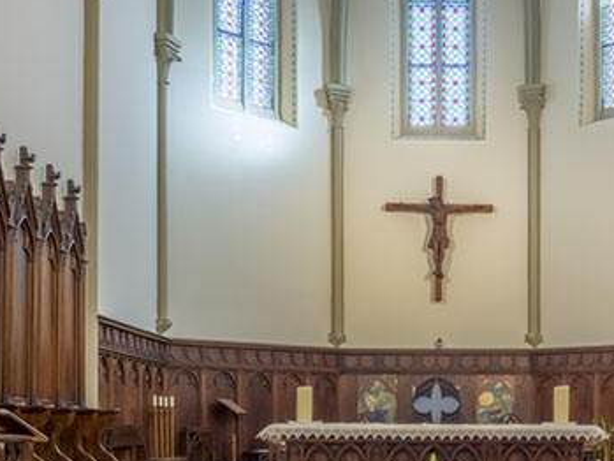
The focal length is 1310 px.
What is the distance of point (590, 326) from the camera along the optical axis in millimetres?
17115

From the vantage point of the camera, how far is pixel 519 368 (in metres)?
17.6

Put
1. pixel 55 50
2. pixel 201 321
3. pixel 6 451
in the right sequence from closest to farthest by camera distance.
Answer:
1. pixel 6 451
2. pixel 55 50
3. pixel 201 321

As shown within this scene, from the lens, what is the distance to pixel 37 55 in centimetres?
1210

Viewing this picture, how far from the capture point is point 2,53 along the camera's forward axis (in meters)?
11.3

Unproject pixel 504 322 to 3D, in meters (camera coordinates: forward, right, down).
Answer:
(17.90, 2.72, 1.27)

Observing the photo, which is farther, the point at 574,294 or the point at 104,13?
the point at 574,294

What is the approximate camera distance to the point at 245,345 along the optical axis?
16.8 metres

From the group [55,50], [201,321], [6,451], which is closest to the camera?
[6,451]

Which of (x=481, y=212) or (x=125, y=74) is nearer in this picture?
(x=125, y=74)

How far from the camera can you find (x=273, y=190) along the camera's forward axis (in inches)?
690

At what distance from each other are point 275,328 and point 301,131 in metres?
2.71

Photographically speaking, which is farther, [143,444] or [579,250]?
[579,250]

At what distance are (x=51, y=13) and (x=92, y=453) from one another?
13.6 feet

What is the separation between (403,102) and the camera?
18537 mm

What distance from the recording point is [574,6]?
1765 centimetres

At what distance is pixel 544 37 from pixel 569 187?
2169 mm

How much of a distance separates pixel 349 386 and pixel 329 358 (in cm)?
47

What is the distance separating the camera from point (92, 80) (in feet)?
44.0

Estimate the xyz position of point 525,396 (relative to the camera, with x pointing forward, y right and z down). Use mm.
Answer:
(17351, 2934, 2238)

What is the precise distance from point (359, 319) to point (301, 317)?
0.90 metres

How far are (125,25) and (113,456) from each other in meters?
4.69

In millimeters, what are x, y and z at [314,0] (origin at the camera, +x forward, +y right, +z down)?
(18221, 113, -3144)
